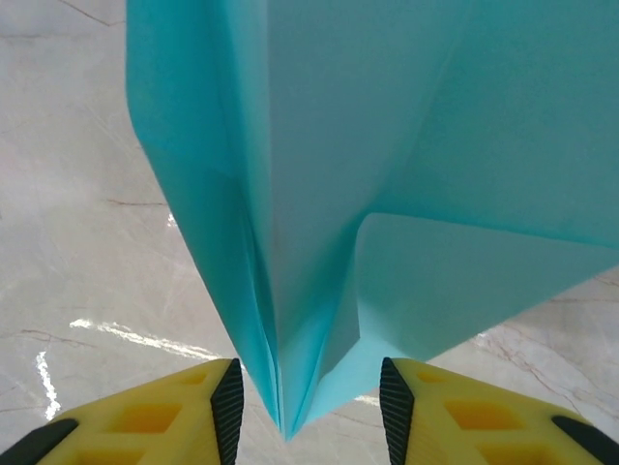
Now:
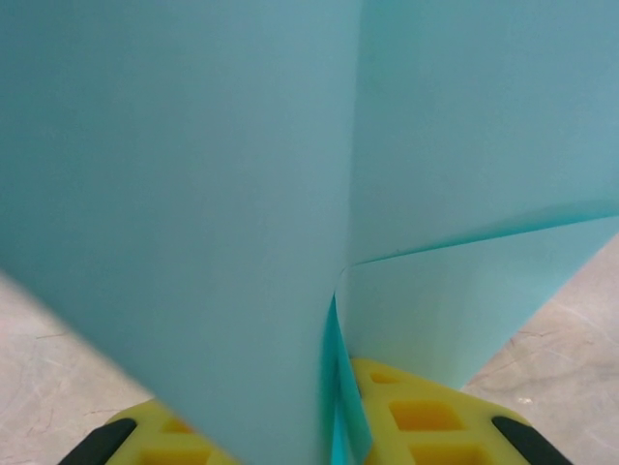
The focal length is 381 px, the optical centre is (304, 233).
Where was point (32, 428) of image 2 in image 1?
out of view
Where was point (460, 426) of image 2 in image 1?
on the gripper
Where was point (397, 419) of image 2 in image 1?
on the gripper
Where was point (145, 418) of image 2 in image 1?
on the gripper
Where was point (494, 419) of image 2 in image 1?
on the gripper
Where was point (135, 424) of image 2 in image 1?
on the gripper
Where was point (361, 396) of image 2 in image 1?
on the gripper
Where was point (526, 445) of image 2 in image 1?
on the gripper
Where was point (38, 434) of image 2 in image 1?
out of view
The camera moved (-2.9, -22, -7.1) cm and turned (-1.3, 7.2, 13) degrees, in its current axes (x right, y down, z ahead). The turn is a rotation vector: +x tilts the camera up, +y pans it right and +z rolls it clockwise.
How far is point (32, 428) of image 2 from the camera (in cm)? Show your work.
Same point in image 1: out of view, so can't triangulate
Estimated depth ≈ 10.1 cm
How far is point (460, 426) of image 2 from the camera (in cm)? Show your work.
Same point in image 1: it moves with the camera, so can't triangulate
Estimated depth ≈ 6.0 cm
